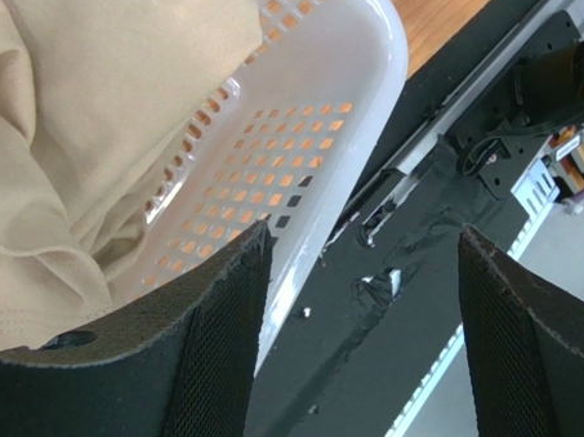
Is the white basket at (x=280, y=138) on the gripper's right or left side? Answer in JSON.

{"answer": "left"}

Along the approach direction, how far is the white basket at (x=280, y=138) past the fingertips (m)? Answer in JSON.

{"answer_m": 0.110}

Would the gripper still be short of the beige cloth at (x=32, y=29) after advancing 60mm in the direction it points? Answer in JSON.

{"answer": true}

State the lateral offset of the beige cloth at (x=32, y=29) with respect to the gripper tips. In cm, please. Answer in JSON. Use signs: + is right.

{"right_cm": -12.0}

